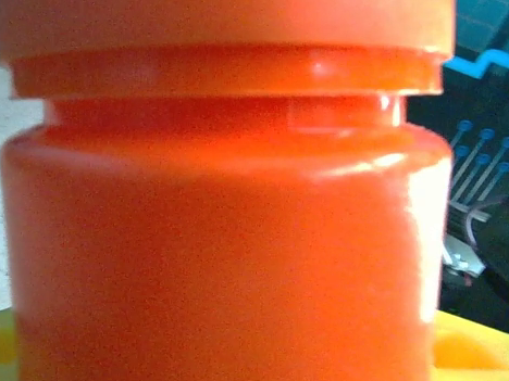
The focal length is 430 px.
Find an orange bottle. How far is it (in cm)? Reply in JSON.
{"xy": [224, 194], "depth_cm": 4.2}
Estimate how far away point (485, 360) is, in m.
0.063
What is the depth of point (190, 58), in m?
0.043
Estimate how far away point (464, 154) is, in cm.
65.9
